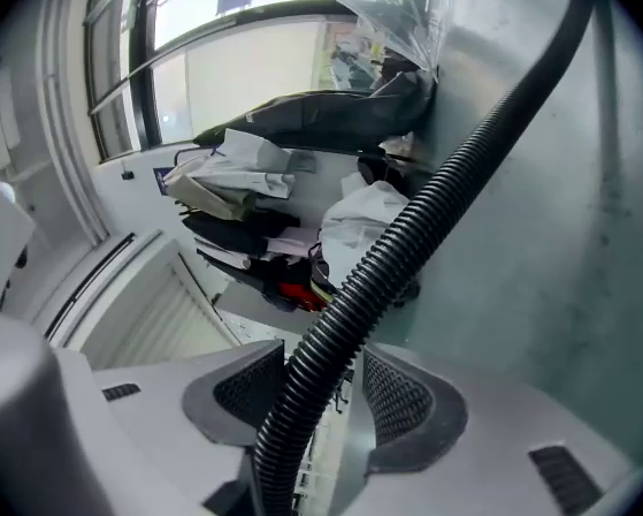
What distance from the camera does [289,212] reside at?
4.183 feet

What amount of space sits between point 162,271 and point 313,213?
7.932 feet

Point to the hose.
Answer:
(418, 230)

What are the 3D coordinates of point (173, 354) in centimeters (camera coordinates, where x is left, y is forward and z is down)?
(257.9, 221.8, 165.0)

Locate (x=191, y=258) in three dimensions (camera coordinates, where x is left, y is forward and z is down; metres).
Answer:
(1.774, 2.051, 0.000)

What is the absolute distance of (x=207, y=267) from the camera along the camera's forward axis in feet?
6.85

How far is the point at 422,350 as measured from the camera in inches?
16.72

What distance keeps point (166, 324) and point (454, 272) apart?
3.44 meters

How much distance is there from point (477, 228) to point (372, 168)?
0.60 metres

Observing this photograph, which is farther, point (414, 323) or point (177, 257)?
point (177, 257)

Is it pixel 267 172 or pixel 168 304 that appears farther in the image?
pixel 168 304

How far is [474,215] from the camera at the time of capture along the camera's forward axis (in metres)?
0.32

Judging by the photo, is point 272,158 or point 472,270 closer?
point 472,270

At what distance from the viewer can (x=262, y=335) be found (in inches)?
78.93

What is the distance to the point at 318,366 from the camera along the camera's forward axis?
9.3 centimetres

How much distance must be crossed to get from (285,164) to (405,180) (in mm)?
664

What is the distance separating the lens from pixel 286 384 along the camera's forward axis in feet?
0.31

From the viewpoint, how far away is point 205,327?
3.12 metres
